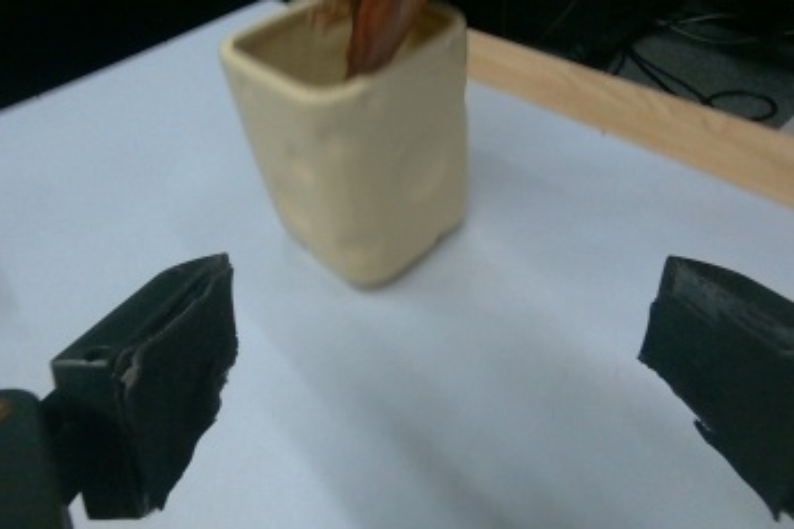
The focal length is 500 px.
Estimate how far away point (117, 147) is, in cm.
36.4
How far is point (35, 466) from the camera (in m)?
0.05
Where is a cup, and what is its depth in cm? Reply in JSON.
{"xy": [358, 152], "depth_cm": 18.6}
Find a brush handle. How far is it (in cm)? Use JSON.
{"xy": [376, 14], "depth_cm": 15.8}
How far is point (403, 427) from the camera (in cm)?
20.0
